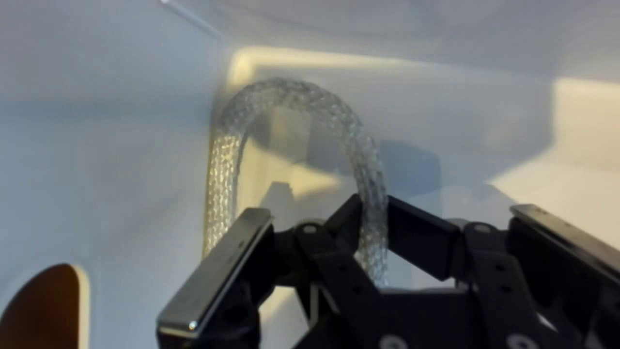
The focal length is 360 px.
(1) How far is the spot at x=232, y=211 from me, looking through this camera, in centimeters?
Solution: Around 19.5 centimeters.
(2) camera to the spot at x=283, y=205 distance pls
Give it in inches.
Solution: It's roughly 7.8 inches from the lens.
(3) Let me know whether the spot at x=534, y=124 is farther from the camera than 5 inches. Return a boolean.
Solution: true
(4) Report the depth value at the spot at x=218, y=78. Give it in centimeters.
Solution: It's about 18.6 centimeters away.
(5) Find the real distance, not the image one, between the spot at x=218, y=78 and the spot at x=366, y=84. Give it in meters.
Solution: Roughly 0.077 meters in a straight line.
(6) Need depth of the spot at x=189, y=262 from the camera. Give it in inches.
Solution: 7.4 inches or so.
